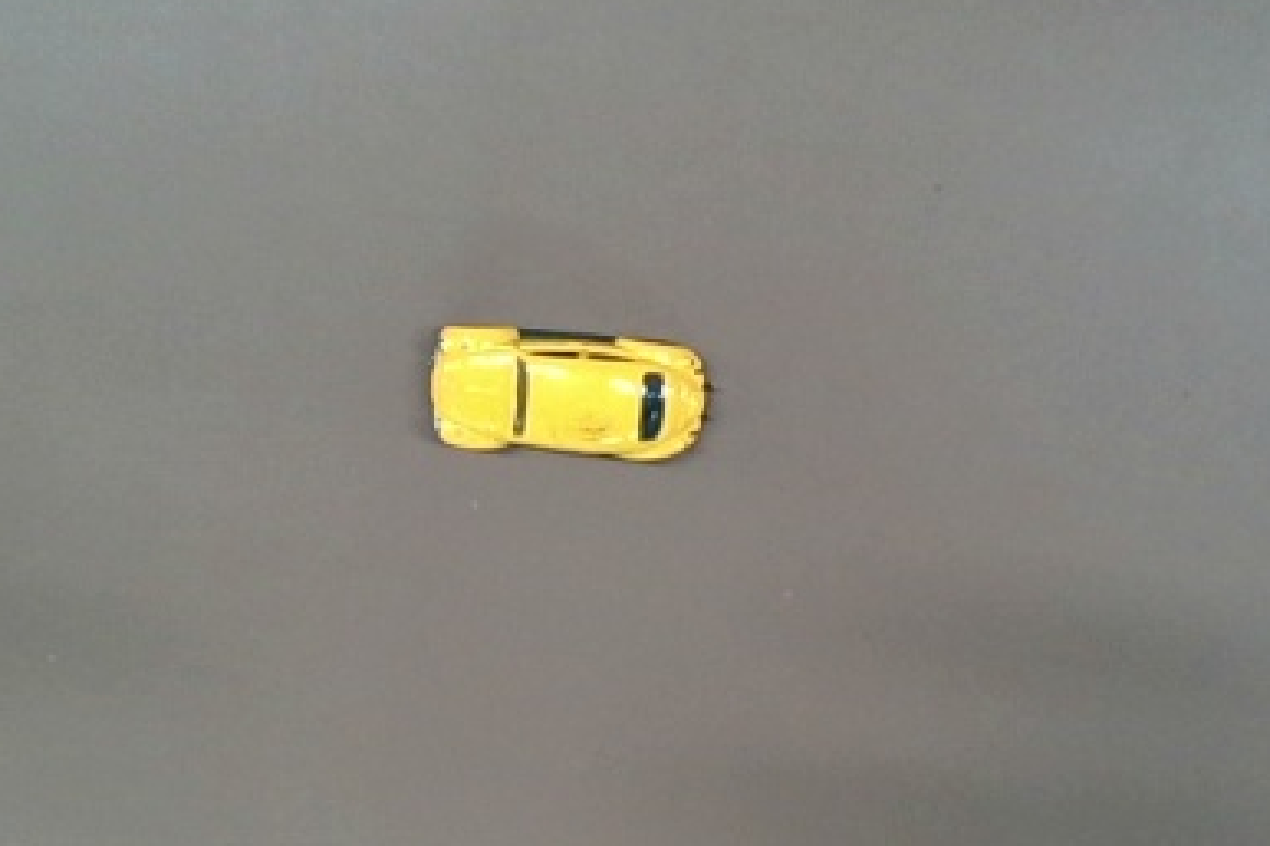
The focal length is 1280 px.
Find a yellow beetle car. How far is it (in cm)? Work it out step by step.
Location: (560, 390)
Endpoints: (431, 384), (707, 402)
Size in pixels = √((707 - 431)² + (402 - 384)²) = 277 px
Real size ≈ 10.7 cm
Distance = focal length × real size / size in pixels = 1280 × 10.7 / 277 = 49.4 cm
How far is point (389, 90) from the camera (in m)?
0.482
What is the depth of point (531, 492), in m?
0.519
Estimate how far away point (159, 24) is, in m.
0.478
